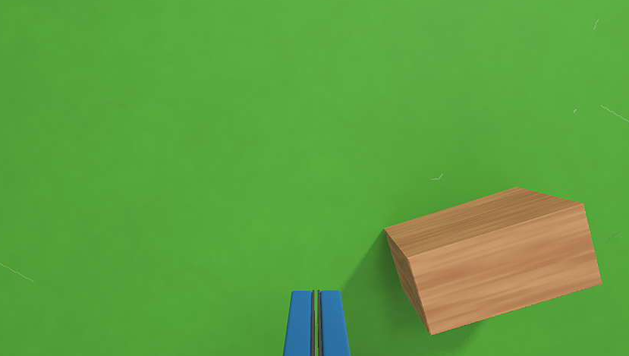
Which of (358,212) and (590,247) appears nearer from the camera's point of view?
(590,247)

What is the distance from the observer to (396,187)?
212 millimetres

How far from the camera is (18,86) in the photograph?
20.3 cm

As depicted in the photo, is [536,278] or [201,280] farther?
[201,280]

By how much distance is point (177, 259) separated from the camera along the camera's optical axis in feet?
0.711

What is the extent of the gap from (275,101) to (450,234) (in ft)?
0.404

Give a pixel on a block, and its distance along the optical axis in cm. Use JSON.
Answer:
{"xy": [492, 256], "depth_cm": 16.2}

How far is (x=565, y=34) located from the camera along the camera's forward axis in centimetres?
20.2

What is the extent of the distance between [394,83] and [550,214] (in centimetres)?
10.7

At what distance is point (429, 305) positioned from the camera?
165 millimetres

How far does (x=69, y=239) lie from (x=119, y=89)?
100mm

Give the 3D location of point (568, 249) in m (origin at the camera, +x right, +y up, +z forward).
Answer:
(0.120, -0.034, 0.162)

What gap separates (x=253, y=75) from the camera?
203 mm

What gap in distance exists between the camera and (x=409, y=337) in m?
0.224

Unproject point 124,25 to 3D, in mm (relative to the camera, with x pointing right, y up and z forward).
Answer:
(-112, 90, 199)

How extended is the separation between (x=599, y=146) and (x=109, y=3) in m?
0.306

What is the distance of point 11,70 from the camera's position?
202 mm
